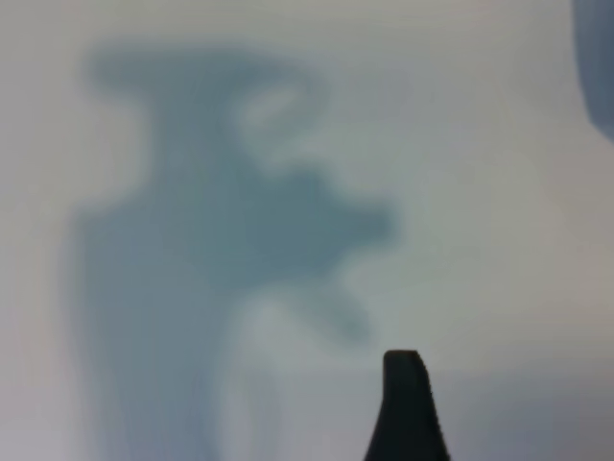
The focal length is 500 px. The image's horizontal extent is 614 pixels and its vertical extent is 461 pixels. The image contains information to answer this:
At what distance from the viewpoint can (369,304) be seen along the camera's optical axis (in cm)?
32.5

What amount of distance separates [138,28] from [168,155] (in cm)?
9.1

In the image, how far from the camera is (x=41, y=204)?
0.334 m

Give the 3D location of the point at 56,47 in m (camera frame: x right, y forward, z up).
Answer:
(-0.177, 0.344, 0.117)

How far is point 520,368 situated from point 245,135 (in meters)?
0.236

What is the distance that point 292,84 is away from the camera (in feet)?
1.115

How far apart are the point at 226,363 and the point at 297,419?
58 millimetres

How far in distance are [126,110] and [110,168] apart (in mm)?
41

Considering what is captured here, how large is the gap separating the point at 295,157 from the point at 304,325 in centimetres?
11.2

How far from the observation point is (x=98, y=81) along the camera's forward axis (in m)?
0.342

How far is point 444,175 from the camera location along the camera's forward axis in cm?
33.5

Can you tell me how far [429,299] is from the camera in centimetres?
32.6

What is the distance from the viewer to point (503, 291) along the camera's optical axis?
327 mm

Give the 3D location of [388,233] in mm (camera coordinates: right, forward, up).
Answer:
(50, 331, -11)

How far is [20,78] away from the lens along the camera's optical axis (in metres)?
0.342

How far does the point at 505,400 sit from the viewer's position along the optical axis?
0.319m

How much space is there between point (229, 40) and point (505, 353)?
27.8cm

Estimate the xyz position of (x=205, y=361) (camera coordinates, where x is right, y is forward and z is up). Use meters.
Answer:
(-0.070, 0.323, -0.093)
